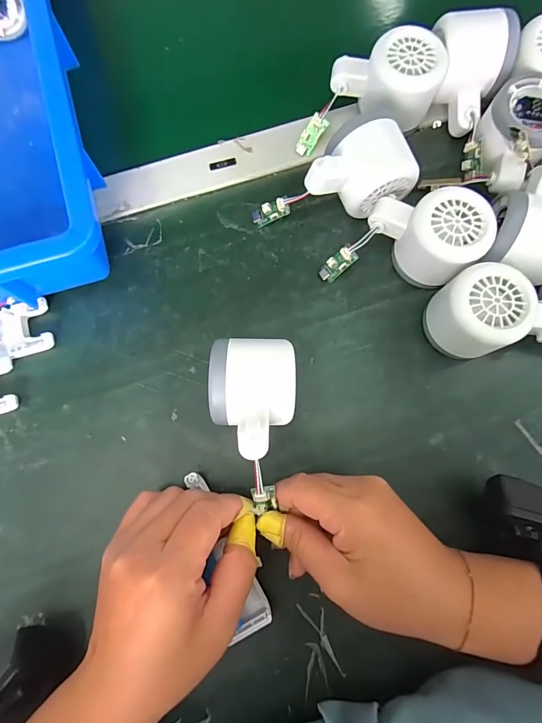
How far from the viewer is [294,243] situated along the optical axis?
312mm

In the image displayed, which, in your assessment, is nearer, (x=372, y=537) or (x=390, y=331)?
(x=372, y=537)

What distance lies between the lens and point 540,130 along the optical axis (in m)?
0.274

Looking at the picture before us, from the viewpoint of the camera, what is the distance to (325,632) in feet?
0.825

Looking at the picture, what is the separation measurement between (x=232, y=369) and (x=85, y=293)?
0.154 meters

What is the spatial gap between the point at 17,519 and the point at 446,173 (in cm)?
43.6

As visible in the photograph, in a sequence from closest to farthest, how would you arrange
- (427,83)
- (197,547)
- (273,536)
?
(197,547)
(273,536)
(427,83)

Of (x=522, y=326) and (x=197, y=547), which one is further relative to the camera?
(x=522, y=326)

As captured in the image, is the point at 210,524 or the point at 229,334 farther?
the point at 229,334

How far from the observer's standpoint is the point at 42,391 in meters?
0.287

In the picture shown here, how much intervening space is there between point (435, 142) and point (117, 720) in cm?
45.3

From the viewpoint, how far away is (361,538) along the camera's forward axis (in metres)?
0.203

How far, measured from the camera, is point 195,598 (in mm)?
189

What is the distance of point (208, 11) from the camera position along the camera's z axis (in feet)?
1.686

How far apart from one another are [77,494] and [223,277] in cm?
19.6

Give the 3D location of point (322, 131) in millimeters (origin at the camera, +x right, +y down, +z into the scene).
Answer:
(44, -193, 314)

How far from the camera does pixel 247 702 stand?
0.245m

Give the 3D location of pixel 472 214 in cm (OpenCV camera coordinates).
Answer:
(14.0, -10.2, 26.0)

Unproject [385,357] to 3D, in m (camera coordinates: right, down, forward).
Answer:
(0.090, -0.003, 0.294)

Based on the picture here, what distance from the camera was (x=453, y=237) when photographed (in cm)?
25.6

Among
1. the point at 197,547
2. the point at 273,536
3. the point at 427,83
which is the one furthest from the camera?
the point at 427,83

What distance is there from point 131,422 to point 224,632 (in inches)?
5.95

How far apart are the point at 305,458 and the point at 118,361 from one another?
0.533 feet
